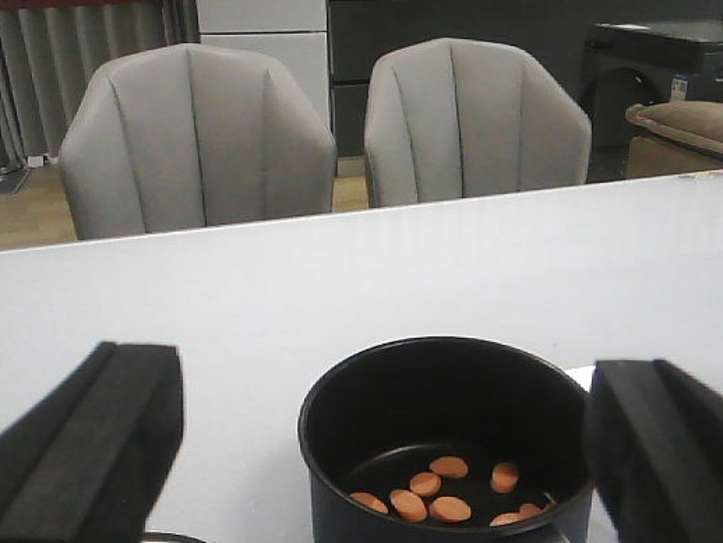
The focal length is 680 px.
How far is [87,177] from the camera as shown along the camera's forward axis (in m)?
1.18

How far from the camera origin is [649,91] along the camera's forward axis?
2076 millimetres

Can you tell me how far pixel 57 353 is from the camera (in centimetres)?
62.3

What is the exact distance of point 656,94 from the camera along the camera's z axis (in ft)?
6.72

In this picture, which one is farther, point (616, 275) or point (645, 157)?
point (645, 157)

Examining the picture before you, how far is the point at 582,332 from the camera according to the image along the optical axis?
634 millimetres

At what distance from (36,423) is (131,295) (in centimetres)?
66.8

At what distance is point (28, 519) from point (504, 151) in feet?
4.65

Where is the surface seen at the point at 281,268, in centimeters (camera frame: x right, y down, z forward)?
(-9.0, -0.3, 77.0)

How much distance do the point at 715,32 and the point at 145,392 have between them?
92.68 inches

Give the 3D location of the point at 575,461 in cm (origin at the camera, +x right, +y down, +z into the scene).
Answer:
(12.5, 11.0, 40.1)

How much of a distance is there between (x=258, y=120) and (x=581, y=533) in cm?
110.2

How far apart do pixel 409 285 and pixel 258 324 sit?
6.60 inches

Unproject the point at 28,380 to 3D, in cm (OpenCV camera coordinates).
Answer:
(-27.5, 8.9, 58.8)

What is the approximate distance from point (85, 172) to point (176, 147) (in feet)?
0.62

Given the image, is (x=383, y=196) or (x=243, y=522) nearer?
(x=243, y=522)

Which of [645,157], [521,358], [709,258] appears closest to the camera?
[521,358]

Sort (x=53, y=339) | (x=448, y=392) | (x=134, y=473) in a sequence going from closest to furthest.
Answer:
(x=134, y=473)
(x=448, y=392)
(x=53, y=339)

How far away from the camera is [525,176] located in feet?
4.66

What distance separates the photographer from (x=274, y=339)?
25.05 inches

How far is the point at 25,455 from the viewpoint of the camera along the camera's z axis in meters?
0.08

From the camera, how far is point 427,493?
0.44 meters

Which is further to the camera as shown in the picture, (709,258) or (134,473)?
(709,258)
